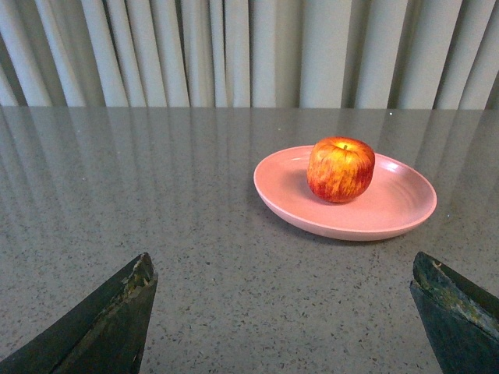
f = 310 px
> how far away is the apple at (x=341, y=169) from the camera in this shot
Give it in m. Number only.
0.307
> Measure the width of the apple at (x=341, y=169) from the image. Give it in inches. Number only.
2.6
